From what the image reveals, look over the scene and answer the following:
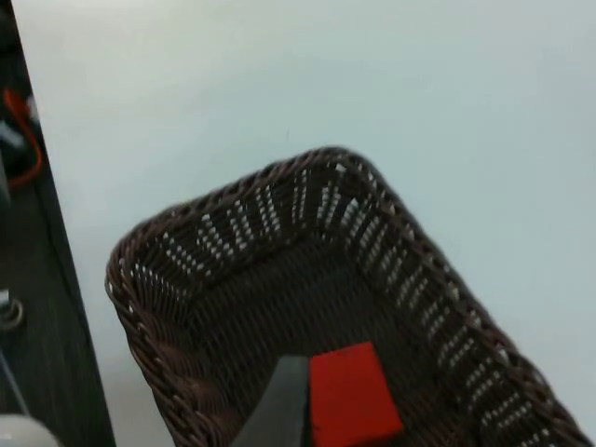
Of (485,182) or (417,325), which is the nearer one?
(417,325)

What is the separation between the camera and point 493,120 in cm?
50.6

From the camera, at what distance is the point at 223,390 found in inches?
14.39

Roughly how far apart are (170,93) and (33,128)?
106.2 cm

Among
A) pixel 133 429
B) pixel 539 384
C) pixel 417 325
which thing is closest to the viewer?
pixel 539 384

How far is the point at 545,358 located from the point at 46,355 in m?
1.02

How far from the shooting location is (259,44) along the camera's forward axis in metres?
0.53

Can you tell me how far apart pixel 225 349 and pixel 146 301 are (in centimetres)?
6.4

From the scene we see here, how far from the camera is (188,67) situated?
0.51 meters

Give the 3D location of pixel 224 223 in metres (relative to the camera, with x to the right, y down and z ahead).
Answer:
(-0.049, -0.011, 0.386)

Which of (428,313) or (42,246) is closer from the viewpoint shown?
(428,313)

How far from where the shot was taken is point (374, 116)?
1.640 ft

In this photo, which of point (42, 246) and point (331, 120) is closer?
point (331, 120)

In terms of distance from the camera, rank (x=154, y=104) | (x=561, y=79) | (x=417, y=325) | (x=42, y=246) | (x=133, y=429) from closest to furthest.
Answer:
(x=133, y=429)
(x=417, y=325)
(x=154, y=104)
(x=561, y=79)
(x=42, y=246)

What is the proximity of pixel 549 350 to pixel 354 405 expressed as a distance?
17.3 centimetres

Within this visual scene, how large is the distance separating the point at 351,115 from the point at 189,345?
0.25 m

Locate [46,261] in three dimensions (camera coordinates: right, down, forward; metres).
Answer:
(-0.552, 0.048, 1.261)

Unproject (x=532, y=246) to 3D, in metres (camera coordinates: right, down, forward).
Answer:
(0.183, 0.005, 0.446)

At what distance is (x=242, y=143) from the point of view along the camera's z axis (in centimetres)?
47.5

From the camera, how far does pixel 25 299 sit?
1213 millimetres

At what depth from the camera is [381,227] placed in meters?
0.39

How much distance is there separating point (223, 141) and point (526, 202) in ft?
0.83

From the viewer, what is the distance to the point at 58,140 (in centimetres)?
46.5
